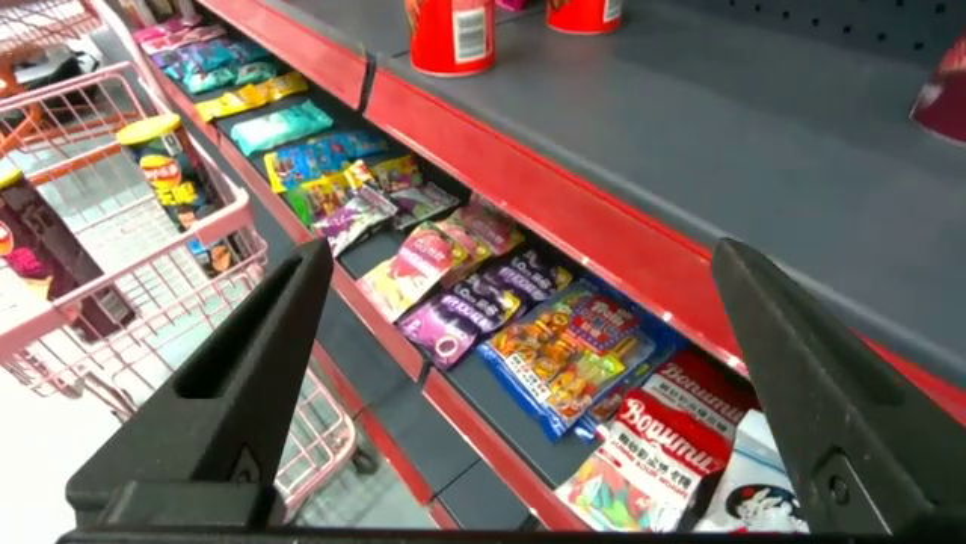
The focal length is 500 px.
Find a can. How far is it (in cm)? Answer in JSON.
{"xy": [450, 23], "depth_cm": 31.8}
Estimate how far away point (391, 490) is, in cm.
107.1
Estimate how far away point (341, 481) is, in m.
1.089
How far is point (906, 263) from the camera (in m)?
0.216
